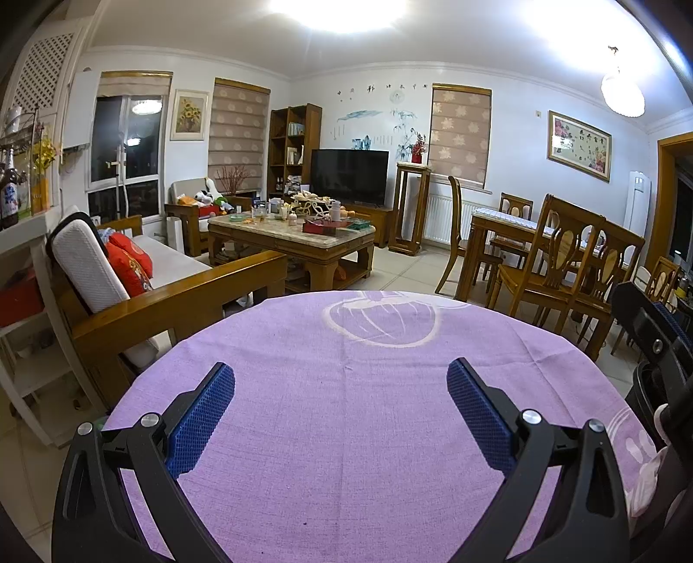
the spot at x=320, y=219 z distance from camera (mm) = 2048
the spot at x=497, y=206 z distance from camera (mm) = 2955
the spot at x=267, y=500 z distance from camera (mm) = 139
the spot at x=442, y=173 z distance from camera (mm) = 3199
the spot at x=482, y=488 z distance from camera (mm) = 146
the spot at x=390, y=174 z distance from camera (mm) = 3364
